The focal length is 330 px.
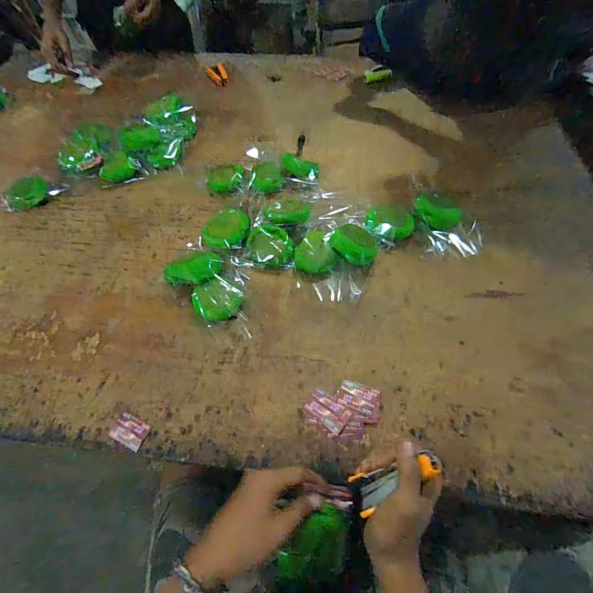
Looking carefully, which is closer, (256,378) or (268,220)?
(256,378)

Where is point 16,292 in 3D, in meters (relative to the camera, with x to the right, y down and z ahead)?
(-0.490, -0.006, 0.552)

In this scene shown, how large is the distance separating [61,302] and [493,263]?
0.74m

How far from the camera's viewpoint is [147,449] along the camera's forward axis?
0.41 metres

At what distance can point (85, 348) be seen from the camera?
496 millimetres

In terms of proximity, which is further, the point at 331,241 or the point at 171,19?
the point at 171,19

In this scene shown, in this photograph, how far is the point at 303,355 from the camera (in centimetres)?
48.0

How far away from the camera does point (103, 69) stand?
1.02 meters

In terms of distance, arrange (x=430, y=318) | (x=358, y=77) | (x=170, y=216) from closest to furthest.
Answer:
(x=430, y=318)
(x=170, y=216)
(x=358, y=77)

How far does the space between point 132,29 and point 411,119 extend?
0.87 m

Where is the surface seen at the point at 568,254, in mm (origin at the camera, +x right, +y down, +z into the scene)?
(476, -72, 590)

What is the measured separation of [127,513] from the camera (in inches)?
14.36

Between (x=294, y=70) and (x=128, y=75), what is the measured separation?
20.37 inches

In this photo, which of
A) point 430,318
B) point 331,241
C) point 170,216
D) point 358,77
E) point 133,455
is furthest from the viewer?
point 358,77

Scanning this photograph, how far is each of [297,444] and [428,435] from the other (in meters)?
0.17

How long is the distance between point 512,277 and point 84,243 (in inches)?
30.17

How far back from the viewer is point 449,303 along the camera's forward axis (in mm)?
521

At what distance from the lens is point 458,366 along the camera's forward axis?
0.47 metres

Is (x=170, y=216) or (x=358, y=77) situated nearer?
(x=170, y=216)

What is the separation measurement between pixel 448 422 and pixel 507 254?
0.33 meters

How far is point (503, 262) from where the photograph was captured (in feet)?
1.87

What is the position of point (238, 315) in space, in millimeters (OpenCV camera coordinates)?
(-92, 30, 507)

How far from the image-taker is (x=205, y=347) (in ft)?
1.60
